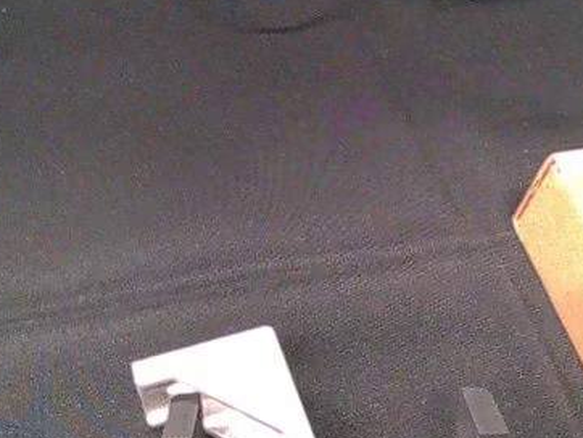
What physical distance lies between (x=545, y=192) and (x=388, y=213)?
5.7cm

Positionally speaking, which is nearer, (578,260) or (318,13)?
(578,260)

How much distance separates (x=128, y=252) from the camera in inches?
8.89

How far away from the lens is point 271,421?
16.3 centimetres

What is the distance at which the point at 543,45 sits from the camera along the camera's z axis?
12.20 inches

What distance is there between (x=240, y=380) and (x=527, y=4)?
0.858 feet

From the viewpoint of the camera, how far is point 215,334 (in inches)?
8.34

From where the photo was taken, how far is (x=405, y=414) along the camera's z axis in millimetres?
202

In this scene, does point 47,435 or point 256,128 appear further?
point 256,128

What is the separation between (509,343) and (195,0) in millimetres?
211

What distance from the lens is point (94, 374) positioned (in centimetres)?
20.1

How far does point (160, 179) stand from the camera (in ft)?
0.80

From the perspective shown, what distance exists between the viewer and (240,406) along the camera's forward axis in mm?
165

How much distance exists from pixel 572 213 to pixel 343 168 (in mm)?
87

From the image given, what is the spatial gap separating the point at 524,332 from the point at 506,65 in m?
0.14

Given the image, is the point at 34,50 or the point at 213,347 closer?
the point at 213,347

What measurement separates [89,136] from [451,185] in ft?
0.48

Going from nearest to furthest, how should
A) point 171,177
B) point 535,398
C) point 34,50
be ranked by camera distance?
point 535,398
point 171,177
point 34,50

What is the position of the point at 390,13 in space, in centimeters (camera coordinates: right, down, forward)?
(4.9, -10.3, 31.3)

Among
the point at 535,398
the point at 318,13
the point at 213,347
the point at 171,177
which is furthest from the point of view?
the point at 318,13

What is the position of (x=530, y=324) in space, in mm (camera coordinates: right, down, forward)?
(83, 37, 223)

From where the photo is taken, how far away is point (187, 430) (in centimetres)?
14.5

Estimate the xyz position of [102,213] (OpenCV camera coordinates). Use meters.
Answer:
(-0.070, -0.002, 0.234)
